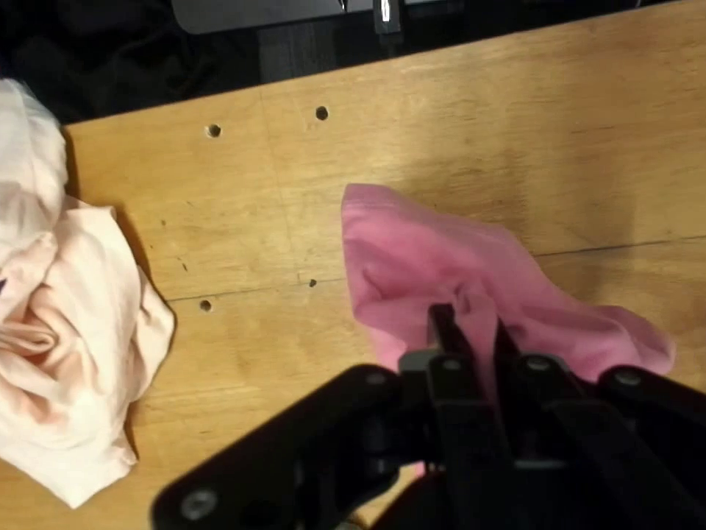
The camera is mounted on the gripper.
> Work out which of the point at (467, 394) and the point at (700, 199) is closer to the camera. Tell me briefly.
Should be the point at (467, 394).
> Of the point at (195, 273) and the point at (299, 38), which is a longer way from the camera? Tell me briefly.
The point at (299, 38) sits farther back.
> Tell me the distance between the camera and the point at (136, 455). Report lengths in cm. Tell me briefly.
Looks like 47.7 centimetres.
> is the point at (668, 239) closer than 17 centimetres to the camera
no
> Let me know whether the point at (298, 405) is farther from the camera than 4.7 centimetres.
yes
